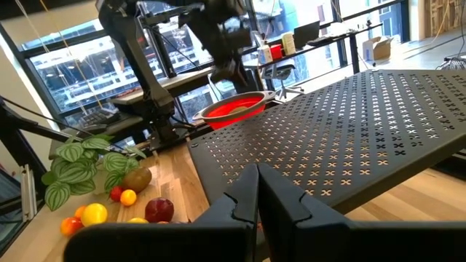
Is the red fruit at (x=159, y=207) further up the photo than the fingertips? No.
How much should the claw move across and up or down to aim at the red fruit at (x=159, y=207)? Left 5.7 inches and down 8.0 inches.
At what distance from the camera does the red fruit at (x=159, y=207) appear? 15.7 inches.
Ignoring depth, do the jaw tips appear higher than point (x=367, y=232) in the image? Yes.
